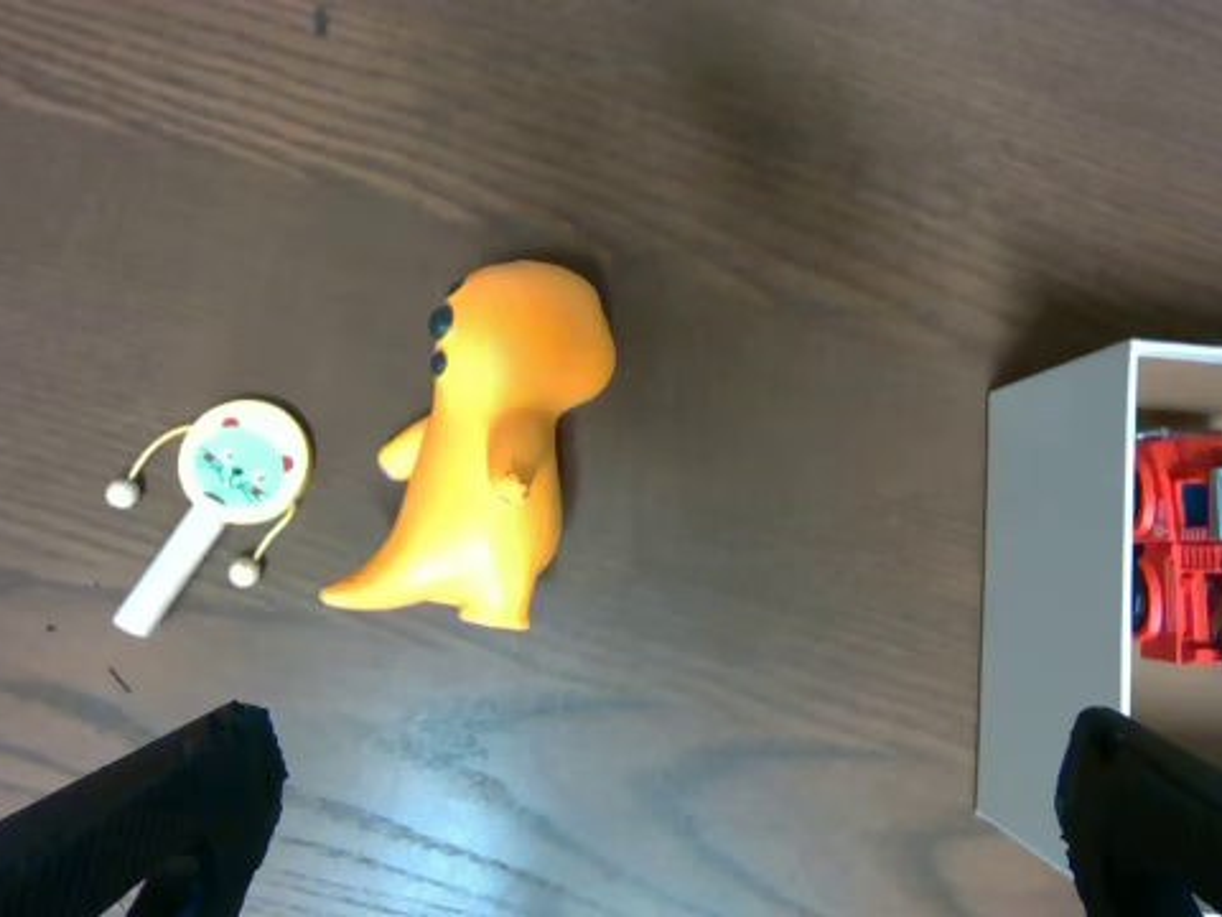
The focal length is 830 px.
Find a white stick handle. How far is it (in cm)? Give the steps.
Pixel: (197, 533)
Edge pixels: (127, 633), (207, 515)
Apparent size = sqrt((207 - 127)**2 + (633 - 515)**2) = 143 px
True size ~ 5.5 cm
Distance from the camera = focal length * true size / apparent size = 830 * 5.5 / 143 = 31.9 cm
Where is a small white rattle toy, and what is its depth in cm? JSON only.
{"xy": [248, 447], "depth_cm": 33.5}
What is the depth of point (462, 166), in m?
0.363
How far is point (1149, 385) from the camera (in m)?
0.322
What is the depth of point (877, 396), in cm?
37.0
